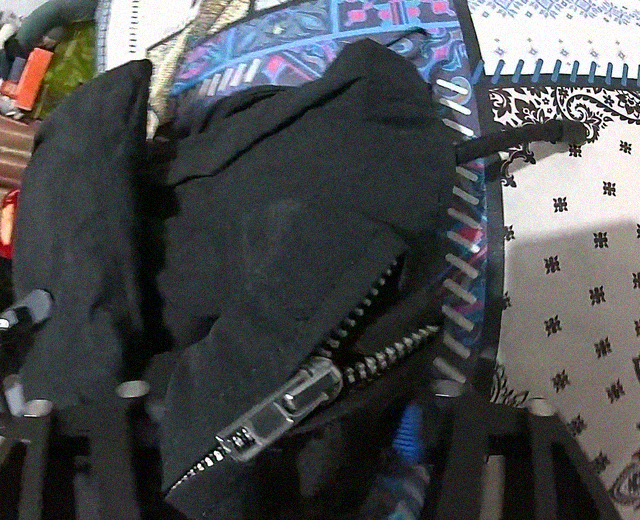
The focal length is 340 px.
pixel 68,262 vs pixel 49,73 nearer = pixel 68,262
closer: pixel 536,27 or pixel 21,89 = pixel 536,27
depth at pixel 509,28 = 11.6 centimeters
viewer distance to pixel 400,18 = 13.8 centimeters
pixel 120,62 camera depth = 35.1 centimeters
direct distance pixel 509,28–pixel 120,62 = 46.8 centimeters
